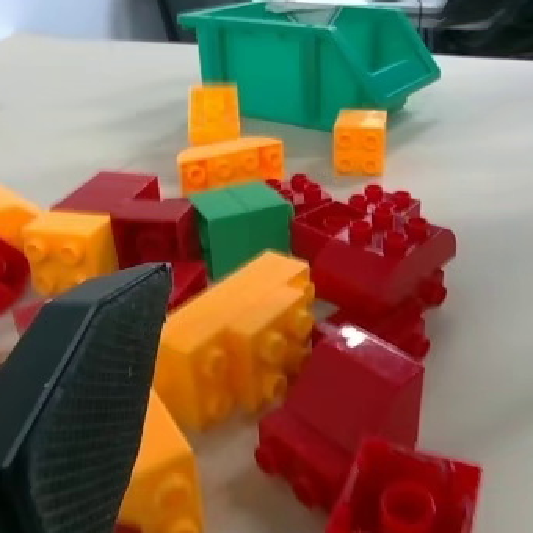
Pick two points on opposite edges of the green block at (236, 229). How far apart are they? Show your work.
True size ≈ 4.4 cm
Edges: (199, 238), (292, 216)
Size in the image = √((292 - 199)² + (238 - 216)²) = 96 px
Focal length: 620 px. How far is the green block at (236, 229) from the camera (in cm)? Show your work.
Distance = focal length · true size / size in the image = 620 · 4.4 / 96 = 28.4 cm
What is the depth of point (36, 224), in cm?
26.4
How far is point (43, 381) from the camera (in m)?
0.063
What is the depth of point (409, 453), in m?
0.156
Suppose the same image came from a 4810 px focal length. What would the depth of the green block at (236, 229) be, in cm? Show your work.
Distance = focal length · true size / size in the image = 4810 · 4.4 / 96 = 220.5 cm
